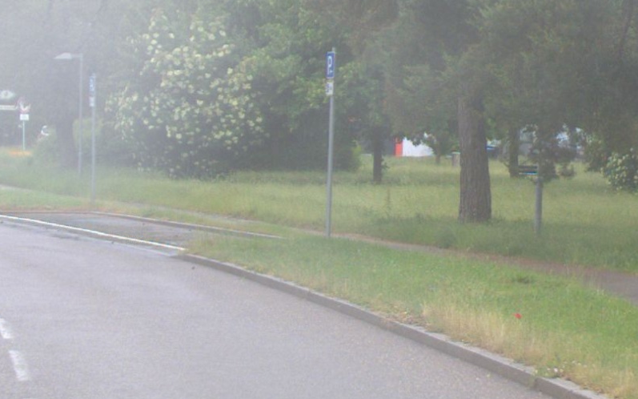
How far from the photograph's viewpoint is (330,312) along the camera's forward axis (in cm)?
2643

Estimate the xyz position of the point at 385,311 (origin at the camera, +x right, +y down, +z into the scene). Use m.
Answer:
(0.62, 1.04, 25.65)

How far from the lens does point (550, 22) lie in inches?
1535

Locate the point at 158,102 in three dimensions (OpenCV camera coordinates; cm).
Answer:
(-456, -274, 7776)

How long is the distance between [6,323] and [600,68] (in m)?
19.8

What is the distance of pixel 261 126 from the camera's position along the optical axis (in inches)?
3041

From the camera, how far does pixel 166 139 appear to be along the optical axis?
258ft

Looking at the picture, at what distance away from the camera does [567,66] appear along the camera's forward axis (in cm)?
4052

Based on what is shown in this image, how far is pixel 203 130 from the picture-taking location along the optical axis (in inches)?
3028

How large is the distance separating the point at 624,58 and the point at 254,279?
39.5 ft

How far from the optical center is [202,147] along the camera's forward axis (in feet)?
261

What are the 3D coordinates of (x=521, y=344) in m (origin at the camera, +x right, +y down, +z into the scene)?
(1.49, 1.06, 20.10)

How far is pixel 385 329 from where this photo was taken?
24.0m

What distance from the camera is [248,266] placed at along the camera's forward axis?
36.3 meters
